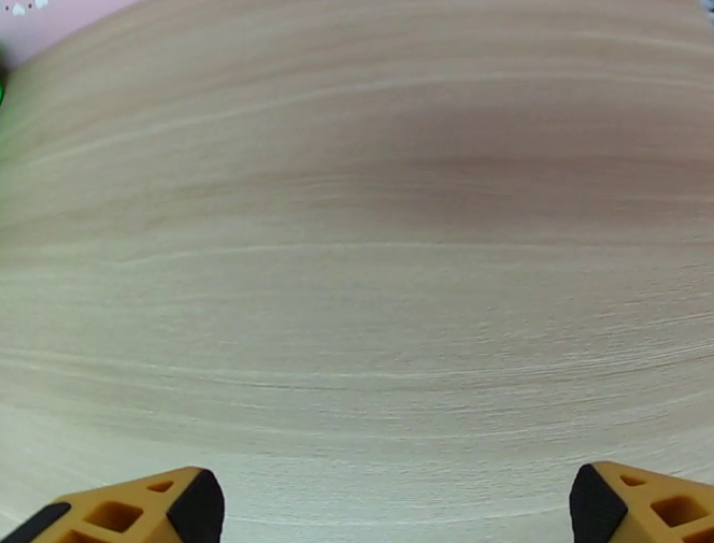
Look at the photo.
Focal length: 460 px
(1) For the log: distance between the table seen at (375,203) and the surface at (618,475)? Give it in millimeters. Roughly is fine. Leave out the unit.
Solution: 243
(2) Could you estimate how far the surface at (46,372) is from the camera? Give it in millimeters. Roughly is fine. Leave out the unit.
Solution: 332
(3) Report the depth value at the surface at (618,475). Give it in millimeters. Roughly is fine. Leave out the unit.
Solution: 75
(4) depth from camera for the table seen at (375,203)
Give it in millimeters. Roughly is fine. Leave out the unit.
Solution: 298
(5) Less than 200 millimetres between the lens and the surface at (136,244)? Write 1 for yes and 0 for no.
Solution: 0
